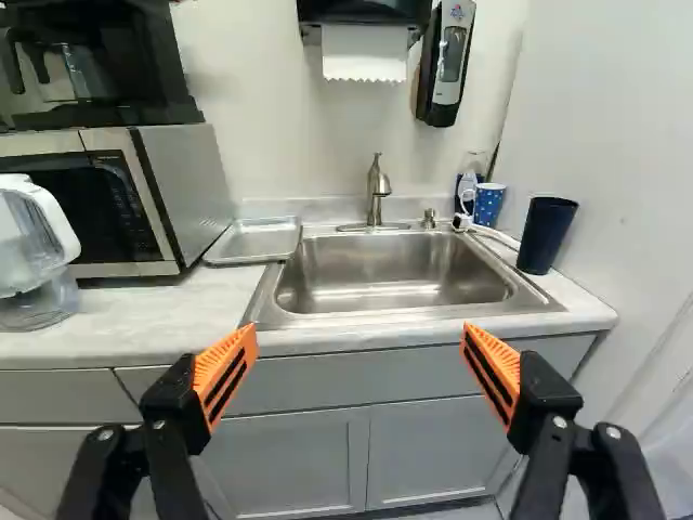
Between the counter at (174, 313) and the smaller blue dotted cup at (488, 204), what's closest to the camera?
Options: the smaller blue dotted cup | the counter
the counter
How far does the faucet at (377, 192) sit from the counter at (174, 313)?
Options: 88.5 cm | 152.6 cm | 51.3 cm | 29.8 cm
51.3 cm
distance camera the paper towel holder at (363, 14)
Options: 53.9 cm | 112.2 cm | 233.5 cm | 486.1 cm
53.9 cm
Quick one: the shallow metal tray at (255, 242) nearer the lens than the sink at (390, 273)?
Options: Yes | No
Yes
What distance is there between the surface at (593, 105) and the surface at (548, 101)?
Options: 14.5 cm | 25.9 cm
14.5 cm
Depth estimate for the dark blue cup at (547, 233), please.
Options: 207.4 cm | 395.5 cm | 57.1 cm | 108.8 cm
57.1 cm
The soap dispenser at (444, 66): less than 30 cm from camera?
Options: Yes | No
No
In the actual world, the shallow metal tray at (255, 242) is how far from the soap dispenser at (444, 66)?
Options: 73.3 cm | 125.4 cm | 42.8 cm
73.3 cm
